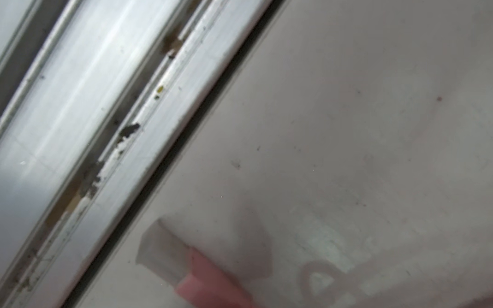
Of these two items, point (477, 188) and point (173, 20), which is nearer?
point (173, 20)

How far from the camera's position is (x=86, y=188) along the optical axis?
99 millimetres

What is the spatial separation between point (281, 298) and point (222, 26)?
91mm

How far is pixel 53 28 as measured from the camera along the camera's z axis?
88 mm

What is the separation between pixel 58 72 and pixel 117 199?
0.039 m

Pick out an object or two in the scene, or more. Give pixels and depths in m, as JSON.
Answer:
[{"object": "pink plug", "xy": [205, 280], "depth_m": 0.096}]

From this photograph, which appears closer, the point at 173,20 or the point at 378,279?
the point at 173,20

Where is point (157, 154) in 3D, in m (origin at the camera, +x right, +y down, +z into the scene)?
(-0.028, 0.000, 0.098)

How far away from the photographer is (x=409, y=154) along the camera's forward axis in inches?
4.30

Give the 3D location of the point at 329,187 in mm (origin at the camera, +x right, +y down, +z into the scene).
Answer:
(29, 11, 108)

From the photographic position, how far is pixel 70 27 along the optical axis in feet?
0.290

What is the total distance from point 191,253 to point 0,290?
65mm

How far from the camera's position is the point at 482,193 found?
116 millimetres

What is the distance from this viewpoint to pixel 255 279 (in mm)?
112

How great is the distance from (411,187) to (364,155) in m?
0.022

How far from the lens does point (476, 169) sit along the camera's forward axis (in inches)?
4.48

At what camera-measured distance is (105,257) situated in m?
0.105
